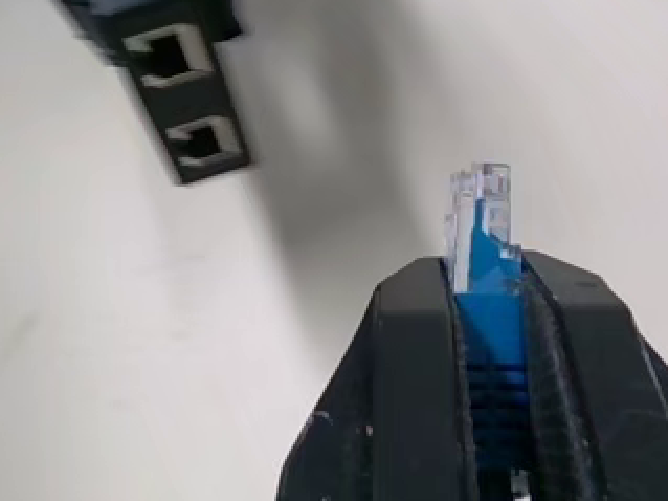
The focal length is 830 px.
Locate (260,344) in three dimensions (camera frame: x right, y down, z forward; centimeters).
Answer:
(-1.8, 2.3, 21.1)

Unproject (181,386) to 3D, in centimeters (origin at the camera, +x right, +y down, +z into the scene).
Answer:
(-3.7, 3.3, 21.0)

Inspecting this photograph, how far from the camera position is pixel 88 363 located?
221 millimetres

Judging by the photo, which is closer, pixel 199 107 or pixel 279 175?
pixel 199 107

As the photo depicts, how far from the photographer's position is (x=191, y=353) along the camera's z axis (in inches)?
8.45

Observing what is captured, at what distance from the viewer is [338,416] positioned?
0.072 m

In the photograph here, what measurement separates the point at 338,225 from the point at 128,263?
0.198 ft

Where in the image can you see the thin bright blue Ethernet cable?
[486, 294]

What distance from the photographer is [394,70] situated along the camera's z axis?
0.248m

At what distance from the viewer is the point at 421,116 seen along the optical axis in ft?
0.774

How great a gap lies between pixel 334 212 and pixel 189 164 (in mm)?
61

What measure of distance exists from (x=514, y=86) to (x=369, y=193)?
0.173 feet

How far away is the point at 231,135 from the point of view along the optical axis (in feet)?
0.550

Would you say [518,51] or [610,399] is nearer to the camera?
[610,399]

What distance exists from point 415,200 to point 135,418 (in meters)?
0.090

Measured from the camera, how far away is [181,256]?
23.2 cm

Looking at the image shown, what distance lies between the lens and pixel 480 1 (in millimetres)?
254

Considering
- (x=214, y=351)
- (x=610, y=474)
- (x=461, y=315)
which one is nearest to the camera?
(x=610, y=474)
